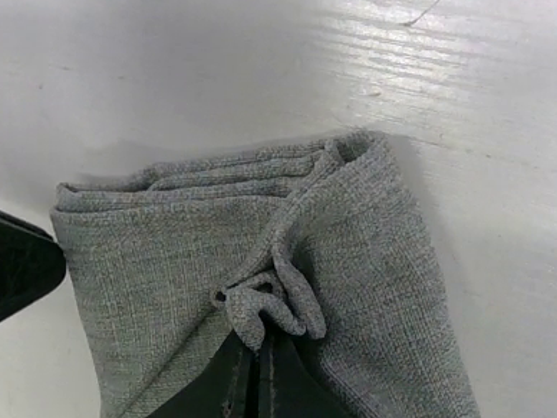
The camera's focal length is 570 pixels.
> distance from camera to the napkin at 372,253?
Approx. 0.130 m
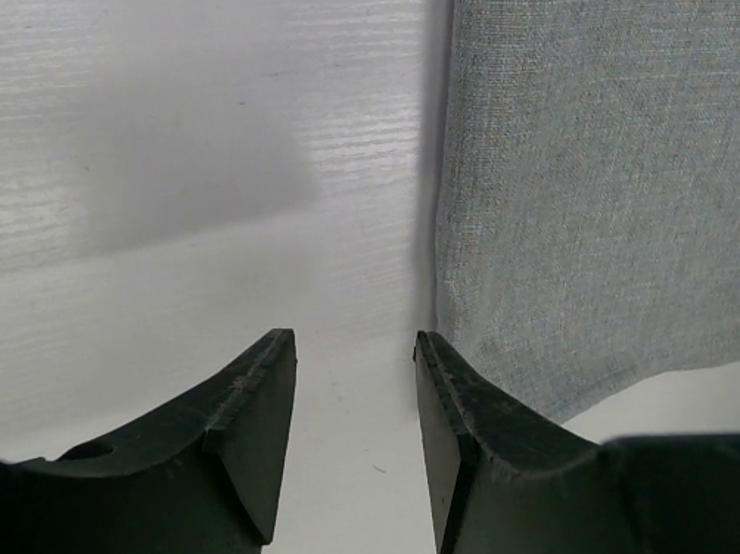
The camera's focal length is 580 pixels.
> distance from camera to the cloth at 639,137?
Approx. 0.205 m
